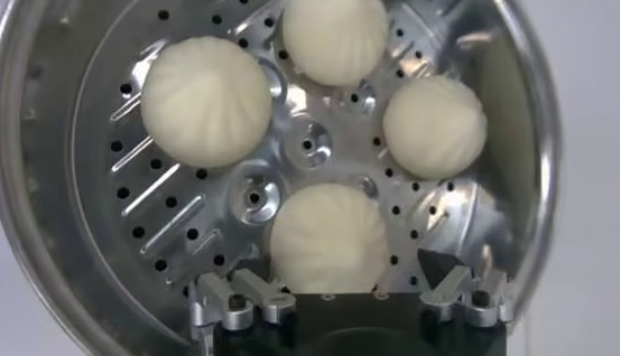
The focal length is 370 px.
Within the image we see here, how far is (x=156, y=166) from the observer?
0.759 ft

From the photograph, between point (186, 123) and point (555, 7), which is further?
point (555, 7)

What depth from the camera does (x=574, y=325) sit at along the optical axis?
352 mm

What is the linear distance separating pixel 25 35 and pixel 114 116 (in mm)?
68

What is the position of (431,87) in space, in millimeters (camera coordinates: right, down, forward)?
(81, -60, 242)

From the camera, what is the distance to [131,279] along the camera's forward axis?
214 mm

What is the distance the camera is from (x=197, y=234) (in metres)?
0.231

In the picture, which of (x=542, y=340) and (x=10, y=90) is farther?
(x=542, y=340)

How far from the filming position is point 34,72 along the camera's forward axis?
0.558 ft

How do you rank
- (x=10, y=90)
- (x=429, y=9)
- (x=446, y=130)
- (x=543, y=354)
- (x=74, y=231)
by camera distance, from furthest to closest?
(x=543, y=354) > (x=429, y=9) > (x=446, y=130) > (x=74, y=231) > (x=10, y=90)

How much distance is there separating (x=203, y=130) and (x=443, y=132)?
0.147 meters

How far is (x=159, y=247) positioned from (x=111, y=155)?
0.202 feet

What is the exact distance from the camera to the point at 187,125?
198mm

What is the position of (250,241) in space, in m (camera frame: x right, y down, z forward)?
(-0.038, 0.040, 0.238)

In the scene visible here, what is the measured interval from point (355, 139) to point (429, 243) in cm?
9.5

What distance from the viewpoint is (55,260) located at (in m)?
0.157

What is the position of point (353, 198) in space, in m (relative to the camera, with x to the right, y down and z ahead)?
(0.029, 0.013, 0.241)

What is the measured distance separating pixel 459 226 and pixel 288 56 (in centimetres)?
17.7

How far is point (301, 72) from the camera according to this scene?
10.13 inches

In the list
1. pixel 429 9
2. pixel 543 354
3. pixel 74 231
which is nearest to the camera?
pixel 74 231

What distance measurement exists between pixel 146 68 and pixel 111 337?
0.509 feet

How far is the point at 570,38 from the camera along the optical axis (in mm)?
412

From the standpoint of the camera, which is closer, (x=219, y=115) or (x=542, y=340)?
(x=219, y=115)
